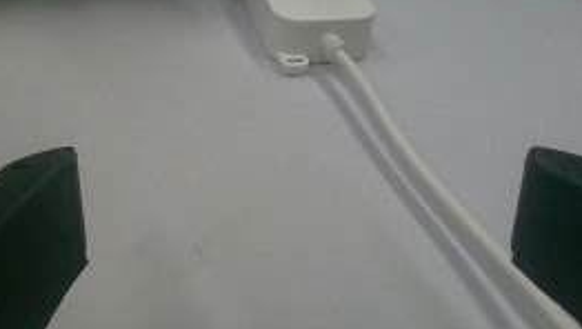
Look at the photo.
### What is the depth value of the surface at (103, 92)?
roughly 0.254 metres

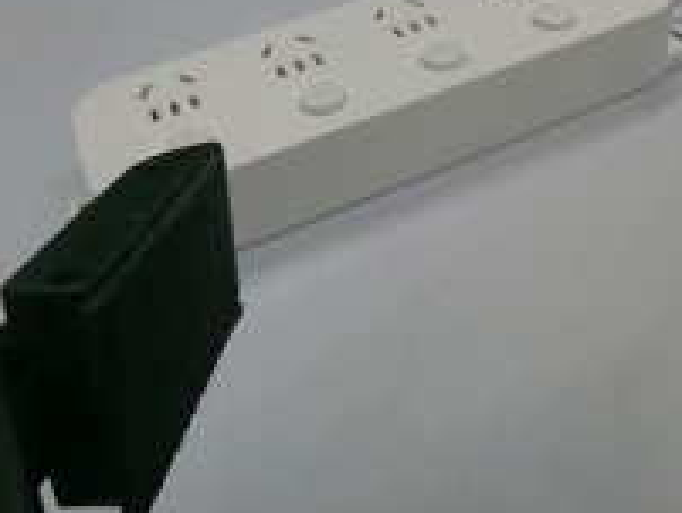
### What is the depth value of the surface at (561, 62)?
roughly 0.233 metres

